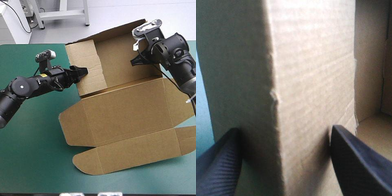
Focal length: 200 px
Estimate how far the box wall at column 311, row 73 lies from point column 388, row 173 in the physical scene.
[A] 0.053 m
[B] 0.113 m
[C] 0.025 m
Answer: [A]
Find out if the box wall at column 311, row 73 is farther than 0.07 m from the camera
[A] No
[B] Yes
Answer: [B]
distance point column 304, row 34 and point column 305, row 100
[A] 0.031 m
[B] 0.007 m
[C] 0.015 m
Answer: [A]
Pick the nearer of point column 327, row 125 and point column 304, row 34.
[A] point column 304, row 34
[B] point column 327, row 125
Answer: [A]
Let me know the depth of point column 223, row 180.
[A] 0.266 m
[B] 0.086 m
[C] 0.183 m
[D] 0.125 m
Answer: [B]
Does point column 388, row 173 appear closer to the camera than point column 300, row 157 in this picture?
[A] No
[B] Yes
Answer: [B]
Camera-to-point column 305, row 100 range?
[A] 0.051 m
[B] 0.099 m
Answer: [B]
